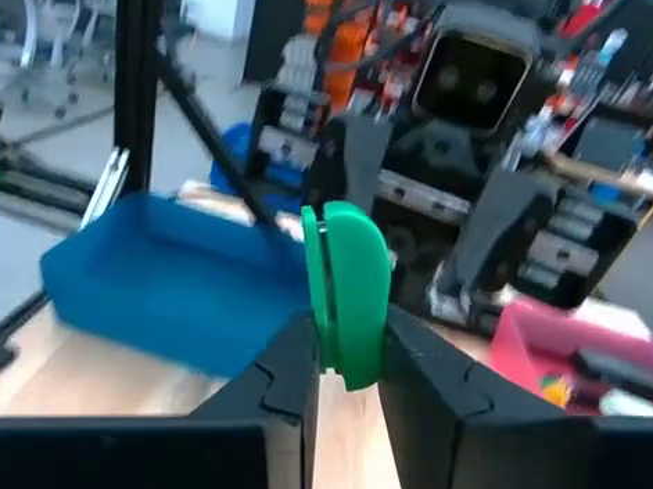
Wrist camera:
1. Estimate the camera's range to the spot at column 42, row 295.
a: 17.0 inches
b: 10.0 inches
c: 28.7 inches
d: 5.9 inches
a
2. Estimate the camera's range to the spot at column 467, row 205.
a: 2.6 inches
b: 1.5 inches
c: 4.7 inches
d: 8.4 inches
d
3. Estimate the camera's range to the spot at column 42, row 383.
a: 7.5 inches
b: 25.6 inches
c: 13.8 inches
c
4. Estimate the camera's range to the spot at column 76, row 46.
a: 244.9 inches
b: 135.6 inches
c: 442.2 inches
b
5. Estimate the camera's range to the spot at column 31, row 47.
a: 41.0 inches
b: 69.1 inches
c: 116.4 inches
c
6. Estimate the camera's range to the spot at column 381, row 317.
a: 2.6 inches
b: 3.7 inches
b
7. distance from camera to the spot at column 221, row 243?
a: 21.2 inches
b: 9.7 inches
a
